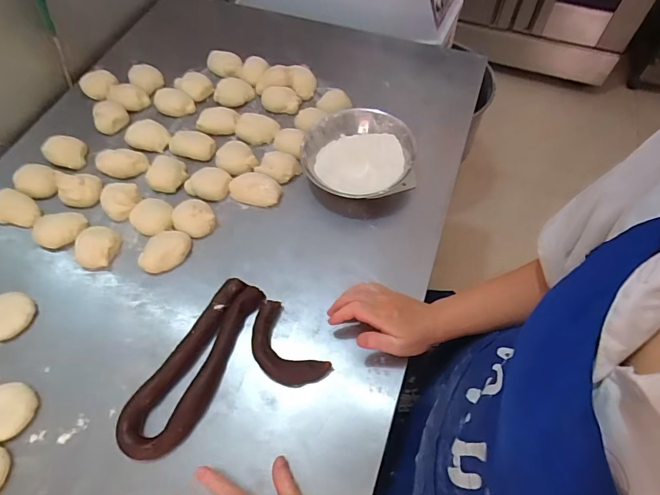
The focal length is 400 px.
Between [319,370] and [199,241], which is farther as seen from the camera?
[199,241]

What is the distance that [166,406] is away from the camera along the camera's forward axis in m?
0.521

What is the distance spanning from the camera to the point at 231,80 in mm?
799

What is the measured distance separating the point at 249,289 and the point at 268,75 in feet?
1.439

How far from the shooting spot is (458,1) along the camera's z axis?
1.077m

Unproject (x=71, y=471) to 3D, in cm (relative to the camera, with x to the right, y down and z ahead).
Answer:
(-30.7, 26.7, 50.4)

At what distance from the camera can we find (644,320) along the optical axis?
0.648 ft

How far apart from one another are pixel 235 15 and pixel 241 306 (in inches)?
27.82

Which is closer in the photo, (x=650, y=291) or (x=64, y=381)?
(x=650, y=291)

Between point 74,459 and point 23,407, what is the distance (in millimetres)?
95

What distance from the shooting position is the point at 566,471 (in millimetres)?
199

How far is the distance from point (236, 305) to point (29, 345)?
11.31 inches

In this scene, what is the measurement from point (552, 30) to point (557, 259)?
1.861 meters

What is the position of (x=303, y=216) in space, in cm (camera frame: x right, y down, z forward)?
(-4.3, -5.1, 67.2)

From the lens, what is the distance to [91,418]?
53.3cm

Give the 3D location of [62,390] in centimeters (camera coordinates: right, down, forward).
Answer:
(-34.8, 18.7, 55.3)

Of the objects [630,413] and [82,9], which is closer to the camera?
[630,413]

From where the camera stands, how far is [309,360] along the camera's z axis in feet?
1.816

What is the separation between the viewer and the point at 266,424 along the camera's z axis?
1.688 ft

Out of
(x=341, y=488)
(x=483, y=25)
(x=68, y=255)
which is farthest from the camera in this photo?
(x=483, y=25)

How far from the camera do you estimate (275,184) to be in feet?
2.205

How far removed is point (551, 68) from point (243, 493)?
2.213 metres

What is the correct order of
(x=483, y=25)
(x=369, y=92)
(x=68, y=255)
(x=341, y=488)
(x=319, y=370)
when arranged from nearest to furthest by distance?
(x=341, y=488), (x=319, y=370), (x=68, y=255), (x=369, y=92), (x=483, y=25)
